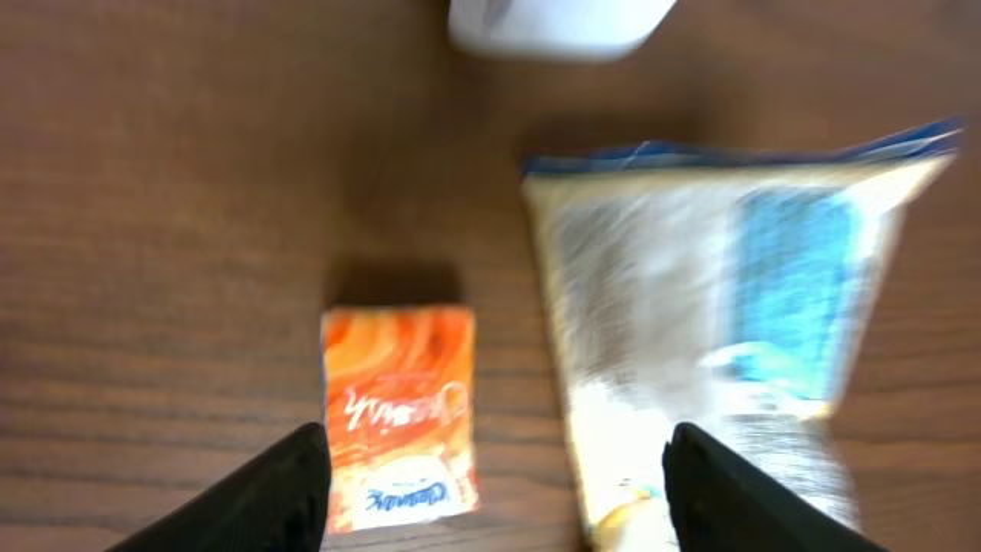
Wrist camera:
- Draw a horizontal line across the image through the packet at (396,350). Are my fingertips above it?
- No.
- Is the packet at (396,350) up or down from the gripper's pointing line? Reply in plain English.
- To aim directly at the packet at (396,350), the end effector must shift, in its own frame, down.
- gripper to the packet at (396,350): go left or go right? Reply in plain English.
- With respect to the fingers, the packet at (396,350) is located on the left.
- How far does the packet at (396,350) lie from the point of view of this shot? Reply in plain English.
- From the viewpoint of this photo, the packet at (396,350) is 16.2 centimetres away.
